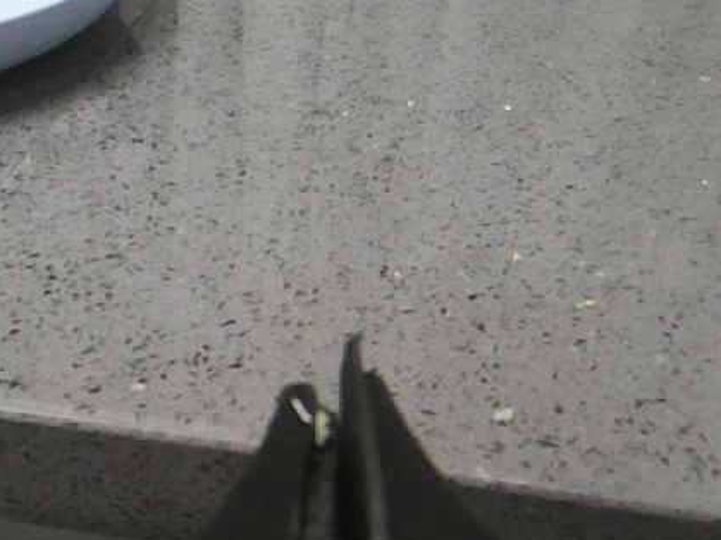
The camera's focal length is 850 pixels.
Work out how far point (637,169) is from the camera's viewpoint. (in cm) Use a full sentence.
Measured from the camera, point (637,169) is 27.4 cm away.
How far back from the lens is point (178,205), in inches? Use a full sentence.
Along the camera's viewing axis, point (178,205) is 9.3 in out.
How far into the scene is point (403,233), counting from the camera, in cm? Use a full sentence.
Along the camera's viewing axis, point (403,233) is 23.6 cm out.
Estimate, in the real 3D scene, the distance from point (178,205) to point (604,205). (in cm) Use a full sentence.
The straight-line distance between point (178,205) and point (604,205) is 12.6 cm.
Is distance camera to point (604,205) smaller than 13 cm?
No
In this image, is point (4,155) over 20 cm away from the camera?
Yes
